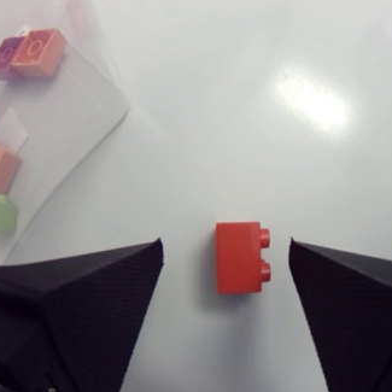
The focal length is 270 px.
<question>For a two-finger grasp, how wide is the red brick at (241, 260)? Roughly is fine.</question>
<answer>A gripper closing on the red brick at (241, 260) needs an opening of about 2 cm.</answer>
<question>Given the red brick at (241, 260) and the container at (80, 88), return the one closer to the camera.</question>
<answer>Of the red brick at (241, 260) and the container at (80, 88), the one in front from the camera's view is the red brick.</answer>
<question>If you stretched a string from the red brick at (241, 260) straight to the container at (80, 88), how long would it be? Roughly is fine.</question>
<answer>Measured point to point, the red brick at (241, 260) and the container at (80, 88) are 15 cm apart.</answer>
